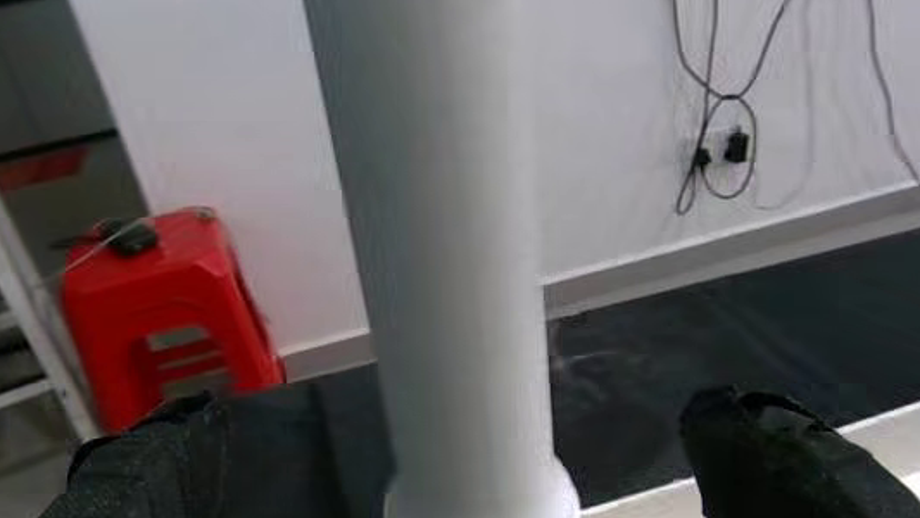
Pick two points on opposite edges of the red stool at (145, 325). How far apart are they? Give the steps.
Real span ~ 27.5 cm
Edges: (79, 349), (245, 290)
Span in the image = sqrt((245 - 79)**2 + (349 - 290)**2) = 176 px
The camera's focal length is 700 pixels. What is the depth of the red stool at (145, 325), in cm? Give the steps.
Distance = focal length * real span / span in the image = 700 * 27.5 / 176 = 109.4 cm
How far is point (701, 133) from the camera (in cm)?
158.9
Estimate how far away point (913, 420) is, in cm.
23.5
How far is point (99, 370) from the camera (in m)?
1.130
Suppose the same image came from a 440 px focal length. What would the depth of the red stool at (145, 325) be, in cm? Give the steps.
Distance = focal length * real span / span in the image = 440 * 27.5 / 176 = 68.8 cm
